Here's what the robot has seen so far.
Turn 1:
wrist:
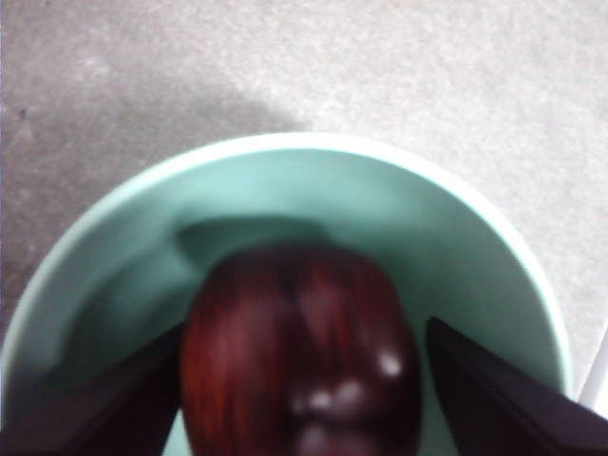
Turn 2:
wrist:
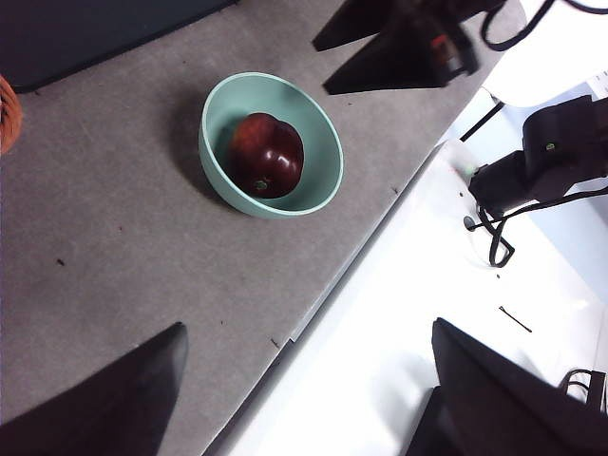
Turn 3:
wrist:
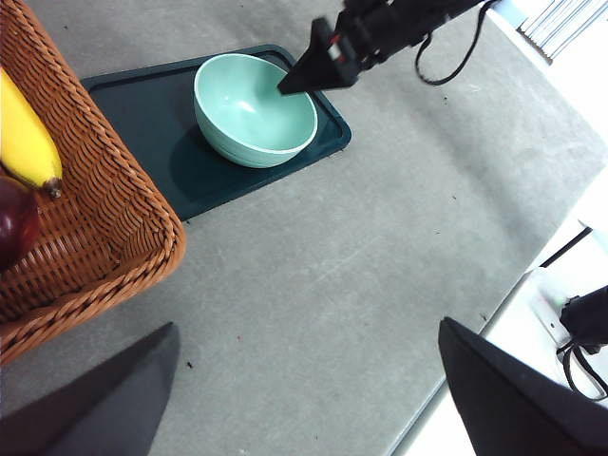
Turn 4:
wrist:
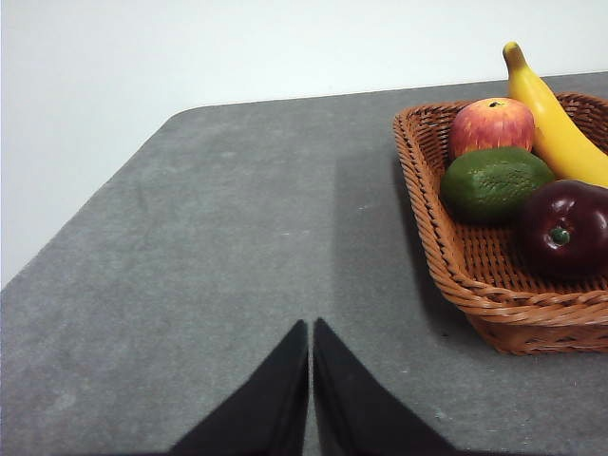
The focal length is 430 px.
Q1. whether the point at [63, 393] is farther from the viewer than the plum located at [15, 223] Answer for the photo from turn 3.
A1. No.

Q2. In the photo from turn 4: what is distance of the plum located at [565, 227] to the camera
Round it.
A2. Around 10 in.

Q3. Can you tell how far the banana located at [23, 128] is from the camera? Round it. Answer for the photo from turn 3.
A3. Around 12 in.

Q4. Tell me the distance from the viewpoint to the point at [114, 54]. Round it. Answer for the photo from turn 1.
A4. Around 5 in.

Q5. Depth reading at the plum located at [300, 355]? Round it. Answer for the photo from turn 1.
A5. Around 3 in.

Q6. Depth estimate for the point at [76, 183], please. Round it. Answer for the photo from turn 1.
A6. Around 5 in.

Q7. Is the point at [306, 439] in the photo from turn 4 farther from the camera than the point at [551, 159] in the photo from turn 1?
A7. Yes.

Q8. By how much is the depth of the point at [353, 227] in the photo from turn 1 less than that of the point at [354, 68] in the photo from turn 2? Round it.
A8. 7 in.

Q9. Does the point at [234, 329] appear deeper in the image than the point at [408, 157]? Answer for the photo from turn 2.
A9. No.

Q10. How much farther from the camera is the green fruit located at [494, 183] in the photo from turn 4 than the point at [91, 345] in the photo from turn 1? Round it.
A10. 8 in.

